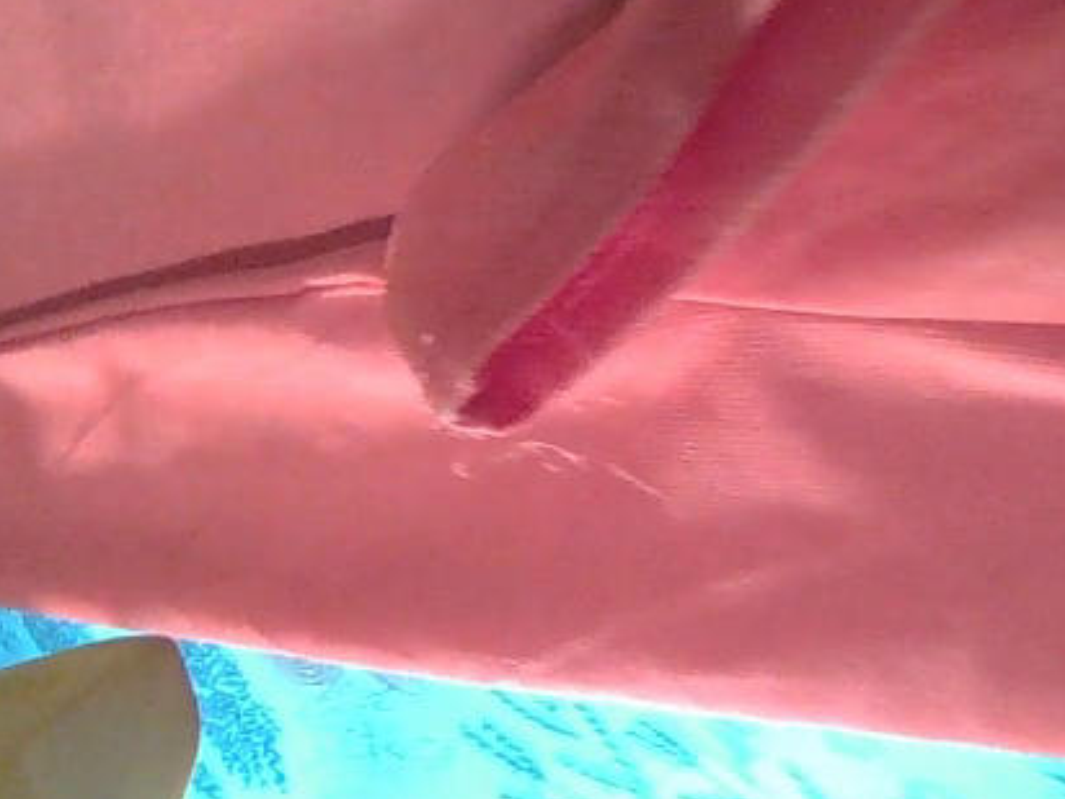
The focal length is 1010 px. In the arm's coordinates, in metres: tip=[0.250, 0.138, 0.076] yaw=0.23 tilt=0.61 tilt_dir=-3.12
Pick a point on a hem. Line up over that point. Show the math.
Hem: pixel (864, 533)
Where the gripper would land: (926, 422)
Offset right in the picture ≈ -0.009 m
Offset up in the picture ≈ -0.021 m
Picture right, in the arm's axes = (cos(yaw), sin(yaw)) = (cos(0.23), sin(0.23)) = (0.974, 0.228)
Picture up, in the arm's axes = (-sin(yaw), cos(yaw)) = (-0.228, 0.974)
Move = offset right × picture right + offset up × picture up = -0.009 × (0.974, 0.228) + (-0.021) × (-0.228, 0.974) = (-0.004, -0.023) m
Goal = tip + move = (0.250, 0.138) + (-0.004, -0.023) = (0.246, 0.115) m
Length of the move = √((-0.004)² + (-0.023)²) = 0.023 m
Already lined up (within 0.02 m)? 0.023 ≥ 0.02, so no
